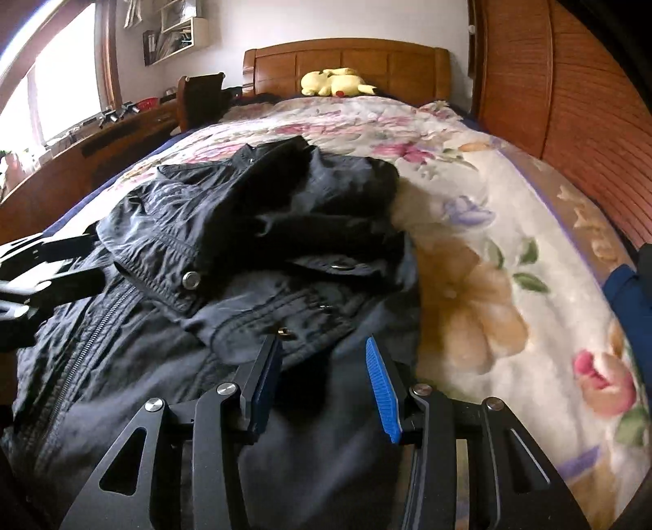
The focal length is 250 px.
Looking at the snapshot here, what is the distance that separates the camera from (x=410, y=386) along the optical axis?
79 mm

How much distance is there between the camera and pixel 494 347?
0.165 m

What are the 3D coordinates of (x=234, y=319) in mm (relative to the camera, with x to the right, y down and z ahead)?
(-61, 28, 162)

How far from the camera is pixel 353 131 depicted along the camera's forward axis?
730 millimetres

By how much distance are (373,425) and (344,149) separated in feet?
1.964

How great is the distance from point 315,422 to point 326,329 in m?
0.062

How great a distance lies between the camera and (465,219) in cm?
30.2

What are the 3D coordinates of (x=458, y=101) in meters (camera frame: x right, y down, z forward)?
(0.913, -1.210, 1.236)

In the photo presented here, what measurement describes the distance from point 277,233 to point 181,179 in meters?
0.340

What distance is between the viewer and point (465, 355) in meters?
0.164

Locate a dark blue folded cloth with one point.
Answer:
(624,302)

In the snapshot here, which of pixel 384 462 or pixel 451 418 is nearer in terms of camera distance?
pixel 451 418

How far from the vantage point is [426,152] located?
53.4 cm

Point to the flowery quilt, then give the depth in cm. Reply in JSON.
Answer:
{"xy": [509, 212], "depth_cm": 31.7}

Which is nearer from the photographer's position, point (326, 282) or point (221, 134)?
point (326, 282)

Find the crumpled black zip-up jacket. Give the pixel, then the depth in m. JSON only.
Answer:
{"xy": [228, 261], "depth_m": 0.207}

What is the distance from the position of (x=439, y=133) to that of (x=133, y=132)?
1.619 meters

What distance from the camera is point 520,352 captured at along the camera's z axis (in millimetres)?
157

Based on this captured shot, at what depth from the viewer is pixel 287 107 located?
3.739ft

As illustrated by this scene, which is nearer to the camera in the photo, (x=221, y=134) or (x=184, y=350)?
(x=184, y=350)
